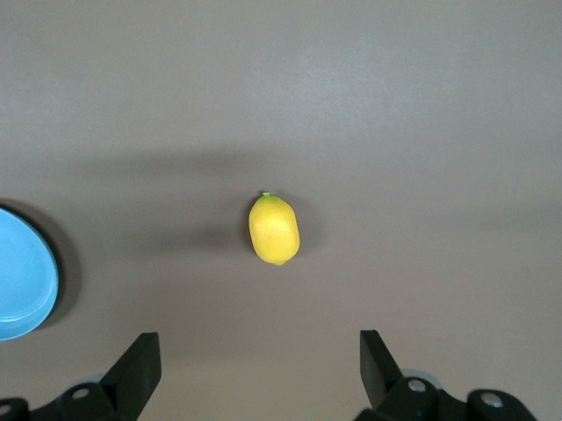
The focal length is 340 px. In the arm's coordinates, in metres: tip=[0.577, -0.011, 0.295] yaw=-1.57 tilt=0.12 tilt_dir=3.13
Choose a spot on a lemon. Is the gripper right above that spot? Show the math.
Lemon: at (274, 230)
Spot straight below the gripper: (272, 212)
Gap right in the image ≈ 0.003 m
Gap up in the image ≈ -0.020 m
Image right, in the arm's axes = (cos(yaw), sin(yaw)) = (cos(-1.57), sin(-1.57)) = (0.001, -1.000)
Image up, in the arm's axes = (-sin(yaw), cos(yaw)) = (1.000, 0.001)
Move = gap right * image right + gap up * image up = 0.003 * (0.001, -1.000) + (-0.020) * (1.000, 0.001) = (-0.020, -0.003) m
Target = tip + move = (0.577, -0.011) + (-0.020, -0.003) = (0.557, -0.014) m
Distance to move = sqrt((-0.020)^2 + (-0.003)^2) = 0.02022 m
Lined up (within 0.02 m)? 0.02022 >= 0.02, so no
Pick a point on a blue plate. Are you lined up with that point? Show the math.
Blue plate: at (28, 265)
Spot straight below the gripper: (272, 212)
Gap right in the image ≈ -0.334 m
Gap up in the image ≈ -0.078 m
Image right, in the arm's axes = (cos(yaw), sin(yaw)) = (cos(-1.57), sin(-1.57)) = (0.001, -1.000)
Image up, in the arm's axes = (-sin(yaw), cos(yaw)) = (1.000, 0.001)
Move = gap right * image right + gap up * image up = -0.334 * (0.001, -1.000) + (-0.078) * (1.000, 0.001) = (-0.078, 0.334) m
Target = tip + move = (0.577, -0.011) + (-0.078, 0.334) = (0.499, 0.323) m
Distance to move = sqrt((-0.078)^2 + 0.334^2) = 0.343 m
Lined up (within 0.02 m)? 0.343 >= 0.02, so no
